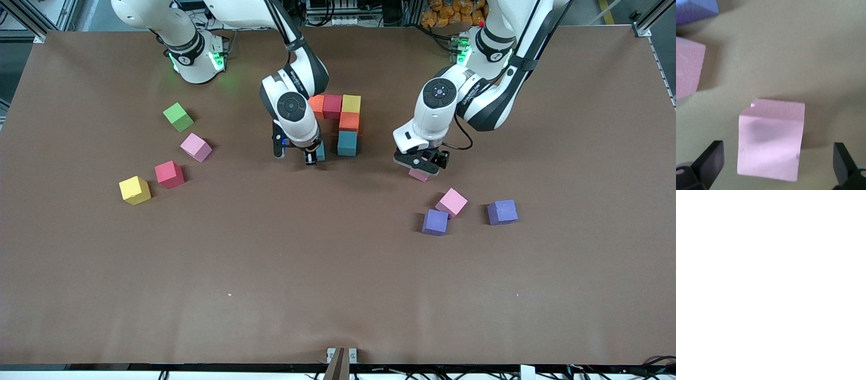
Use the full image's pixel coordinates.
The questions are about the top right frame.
The up/down move of the end effector in its own frame that lines it up with the pink cube seen at (771, 139) is 0.01 m up.
